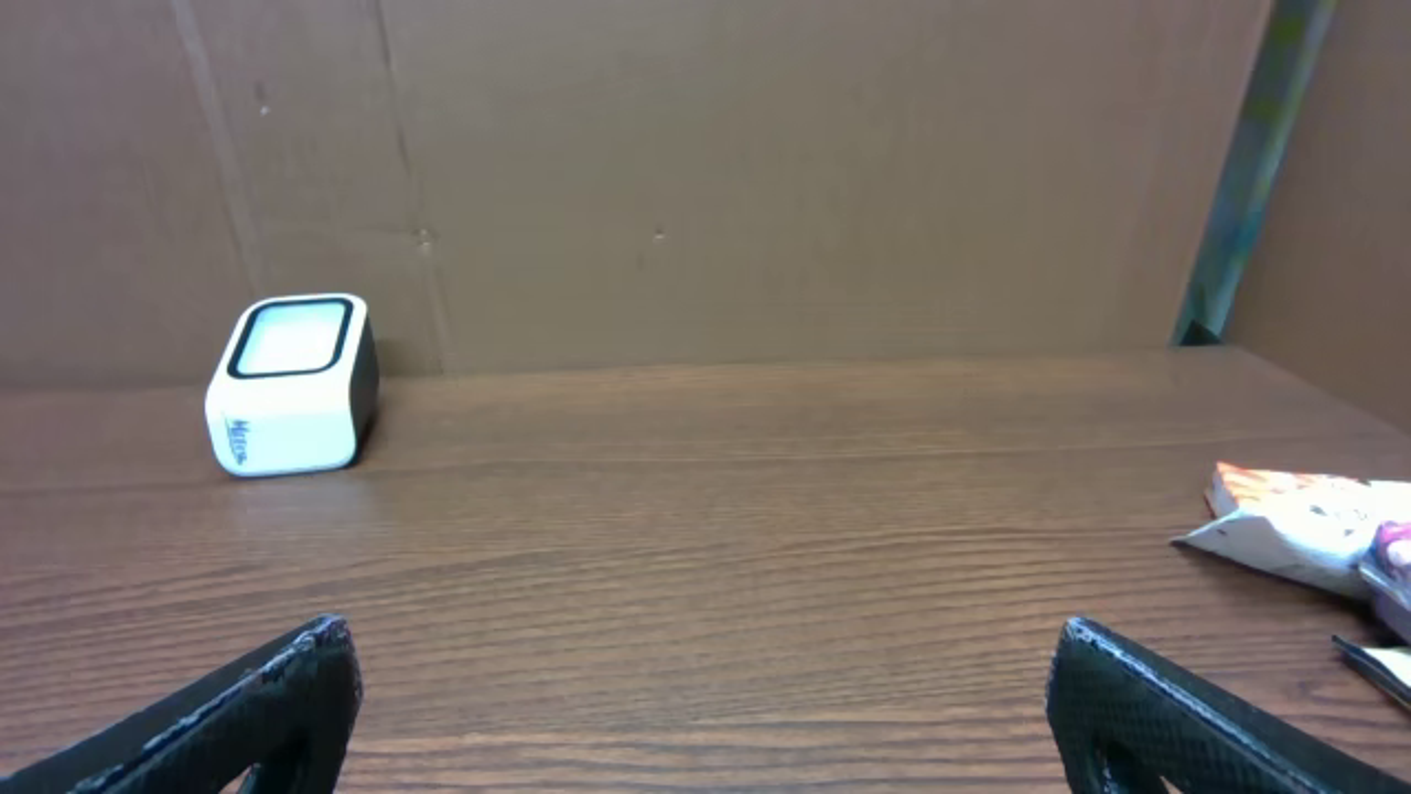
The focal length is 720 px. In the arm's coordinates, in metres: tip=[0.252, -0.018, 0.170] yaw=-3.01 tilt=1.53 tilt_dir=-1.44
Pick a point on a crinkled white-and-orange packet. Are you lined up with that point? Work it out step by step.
Crinkled white-and-orange packet: at (1312, 526)
Where the gripper would land, going straight down: below the picture
Offset right in the picture ≈ 0.307 m
Offset up in the picture ≈ 0.224 m
Picture right, in the arm's axes = (cos(yaw), sin(yaw)) = (cos(-3.01), sin(-3.01)) = (-0.991, -0.131)
Picture up, in the arm's axes = (-sin(yaw), cos(yaw)) = (0.131, -0.991)
Move = offset right × picture right + offset up × picture up = 0.307 × (-0.991, -0.131) + 0.224 × (0.131, -0.991) = (-0.275, -0.262) m
Target = tip + move = (0.252, -0.018) + (-0.275, -0.262) = (-0.023, -0.280) m
Distance to move = √((-0.275)² + (-0.262)²) = 0.380 m
Lined up (within 0.02 m)? 0.380 ≥ 0.02, so no
